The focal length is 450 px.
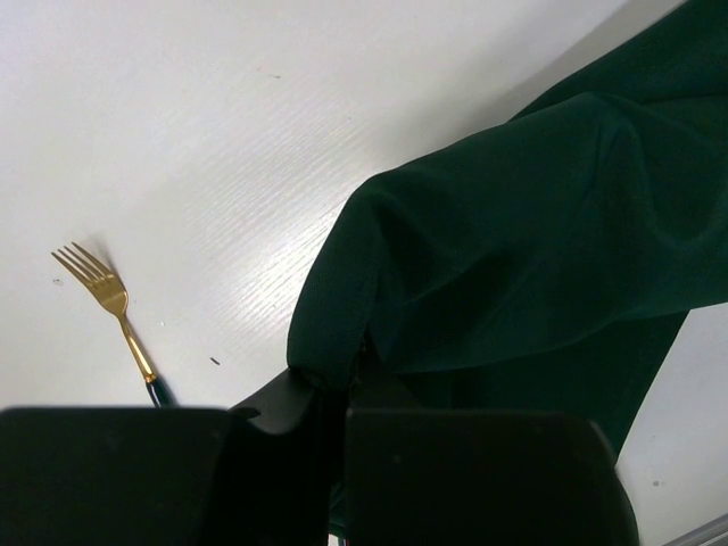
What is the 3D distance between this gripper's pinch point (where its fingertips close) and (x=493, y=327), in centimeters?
11.7

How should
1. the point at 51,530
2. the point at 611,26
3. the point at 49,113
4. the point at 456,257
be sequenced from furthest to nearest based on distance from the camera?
the point at 49,113 > the point at 611,26 > the point at 456,257 > the point at 51,530

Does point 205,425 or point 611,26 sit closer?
point 205,425

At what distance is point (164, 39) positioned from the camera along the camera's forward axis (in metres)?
0.27

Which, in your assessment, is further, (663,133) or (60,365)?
(60,365)

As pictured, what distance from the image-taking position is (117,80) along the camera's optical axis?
284mm

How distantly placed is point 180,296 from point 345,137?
158 millimetres

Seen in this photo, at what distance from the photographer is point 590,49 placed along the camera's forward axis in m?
0.25

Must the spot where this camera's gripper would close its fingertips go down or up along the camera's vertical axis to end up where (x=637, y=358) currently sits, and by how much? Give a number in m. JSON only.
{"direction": "down", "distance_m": 0.033}

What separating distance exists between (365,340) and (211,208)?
21.0 centimetres

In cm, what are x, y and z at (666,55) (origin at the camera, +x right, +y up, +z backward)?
(15.5, 11.4, -22.6)

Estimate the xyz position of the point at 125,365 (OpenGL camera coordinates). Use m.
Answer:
(-0.176, -0.066, -0.328)

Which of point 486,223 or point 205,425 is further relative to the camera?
point 486,223

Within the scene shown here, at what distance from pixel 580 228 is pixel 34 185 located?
351 mm

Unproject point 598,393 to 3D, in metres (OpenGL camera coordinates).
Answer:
(0.146, -0.072, -0.276)

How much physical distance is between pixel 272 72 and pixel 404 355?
0.19 m

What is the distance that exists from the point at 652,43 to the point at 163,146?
0.947 feet

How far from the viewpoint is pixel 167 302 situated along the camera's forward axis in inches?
12.34

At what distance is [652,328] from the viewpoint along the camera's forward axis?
0.27 m

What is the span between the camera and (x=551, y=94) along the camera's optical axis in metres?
0.24

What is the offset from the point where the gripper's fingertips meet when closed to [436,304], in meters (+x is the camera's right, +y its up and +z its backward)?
(0.041, 0.003, -0.069)

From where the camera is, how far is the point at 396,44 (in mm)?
260

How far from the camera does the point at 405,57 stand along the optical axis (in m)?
0.26

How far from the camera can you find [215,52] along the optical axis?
27.3 cm

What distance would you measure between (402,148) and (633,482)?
27.6 centimetres

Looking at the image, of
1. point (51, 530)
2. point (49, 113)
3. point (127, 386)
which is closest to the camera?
point (51, 530)

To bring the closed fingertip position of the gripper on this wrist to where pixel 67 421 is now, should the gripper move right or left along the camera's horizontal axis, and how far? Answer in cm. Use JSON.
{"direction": "left", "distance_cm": 1.7}
